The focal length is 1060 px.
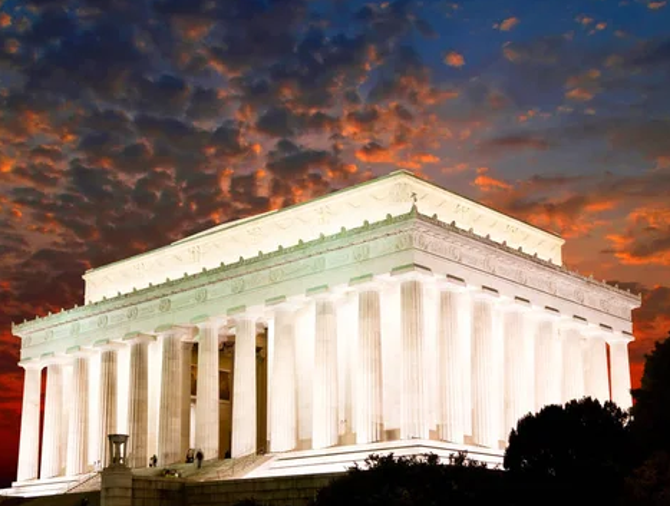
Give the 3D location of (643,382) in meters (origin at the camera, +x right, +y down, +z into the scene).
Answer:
(12.82, 5.37, 43.86)

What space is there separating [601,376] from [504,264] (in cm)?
1302

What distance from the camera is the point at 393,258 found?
2170 inches

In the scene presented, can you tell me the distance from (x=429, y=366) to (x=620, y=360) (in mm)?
21448

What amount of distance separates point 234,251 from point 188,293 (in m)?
3.91

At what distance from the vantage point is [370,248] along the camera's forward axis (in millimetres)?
56438

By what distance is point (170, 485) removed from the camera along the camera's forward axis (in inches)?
1932

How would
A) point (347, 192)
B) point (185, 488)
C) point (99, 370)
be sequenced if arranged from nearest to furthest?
point (185, 488) < point (347, 192) < point (99, 370)

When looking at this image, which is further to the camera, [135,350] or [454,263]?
[135,350]

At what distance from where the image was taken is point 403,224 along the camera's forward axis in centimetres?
5482

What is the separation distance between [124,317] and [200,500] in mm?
24573

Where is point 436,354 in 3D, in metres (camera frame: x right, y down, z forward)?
(5.38, 5.38, 55.78)

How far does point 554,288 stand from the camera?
6464 centimetres

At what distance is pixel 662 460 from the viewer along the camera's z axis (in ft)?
123

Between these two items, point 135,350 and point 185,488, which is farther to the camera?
point 135,350

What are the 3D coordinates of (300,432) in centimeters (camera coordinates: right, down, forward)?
(-197, 1027, 6041)

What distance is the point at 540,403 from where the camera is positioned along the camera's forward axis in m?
63.1

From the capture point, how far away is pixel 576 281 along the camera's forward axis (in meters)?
66.3

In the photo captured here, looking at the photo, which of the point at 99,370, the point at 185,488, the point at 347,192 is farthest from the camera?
the point at 99,370

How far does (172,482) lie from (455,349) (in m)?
16.4

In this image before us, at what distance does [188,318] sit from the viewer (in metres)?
66.4

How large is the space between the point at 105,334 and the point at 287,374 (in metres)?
18.1

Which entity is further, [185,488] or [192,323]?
[192,323]
